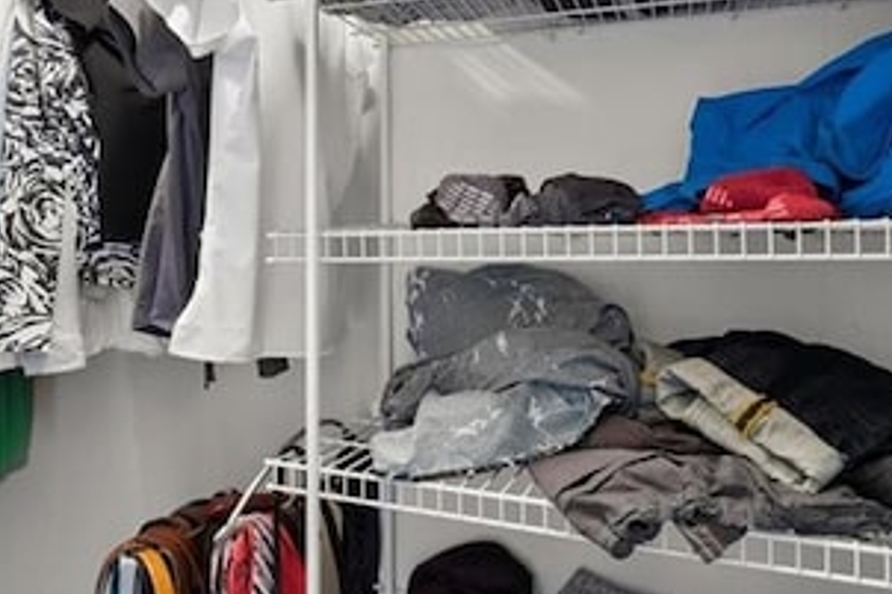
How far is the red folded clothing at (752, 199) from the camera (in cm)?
86.6
